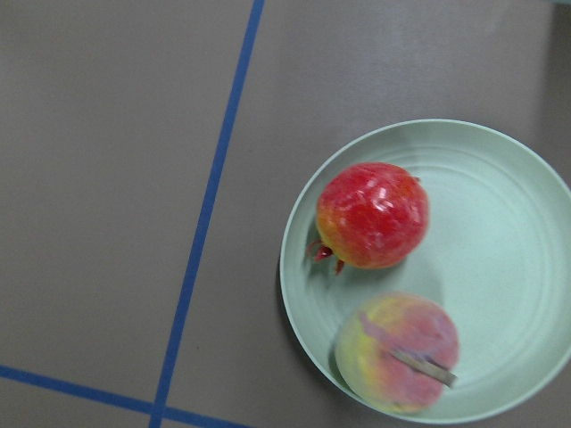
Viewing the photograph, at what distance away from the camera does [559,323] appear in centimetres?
30.0

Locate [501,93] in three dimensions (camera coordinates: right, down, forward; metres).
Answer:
(0.181, -0.100, 0.343)

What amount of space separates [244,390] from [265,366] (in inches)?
1.02

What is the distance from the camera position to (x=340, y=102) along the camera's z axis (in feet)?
1.168

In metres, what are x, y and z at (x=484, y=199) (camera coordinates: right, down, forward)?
(0.157, -0.011, 0.326)

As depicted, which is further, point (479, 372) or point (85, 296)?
point (85, 296)

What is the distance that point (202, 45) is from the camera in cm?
37.5

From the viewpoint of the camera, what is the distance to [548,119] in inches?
13.26

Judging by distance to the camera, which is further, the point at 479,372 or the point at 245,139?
the point at 245,139

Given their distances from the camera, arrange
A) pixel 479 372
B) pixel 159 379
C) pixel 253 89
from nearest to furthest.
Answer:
pixel 479 372 < pixel 159 379 < pixel 253 89

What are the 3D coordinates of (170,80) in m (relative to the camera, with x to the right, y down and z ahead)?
(-0.104, -0.120, 0.374)

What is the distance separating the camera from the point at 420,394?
26.8 centimetres

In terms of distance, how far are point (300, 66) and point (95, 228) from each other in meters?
0.231

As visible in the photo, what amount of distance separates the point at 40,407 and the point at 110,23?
0.348 m

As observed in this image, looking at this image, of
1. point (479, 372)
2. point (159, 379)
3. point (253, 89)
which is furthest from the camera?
point (253, 89)

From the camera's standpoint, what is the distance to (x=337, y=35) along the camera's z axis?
364 millimetres

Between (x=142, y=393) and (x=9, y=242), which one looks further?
(x=9, y=242)

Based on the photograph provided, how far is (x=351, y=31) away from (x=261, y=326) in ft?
0.874

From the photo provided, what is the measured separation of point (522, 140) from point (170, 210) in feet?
0.984

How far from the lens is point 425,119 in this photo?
31.7 cm

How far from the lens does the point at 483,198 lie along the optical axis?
0.326 m

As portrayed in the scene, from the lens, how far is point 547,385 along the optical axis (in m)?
0.313

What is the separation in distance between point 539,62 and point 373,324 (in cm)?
26.1
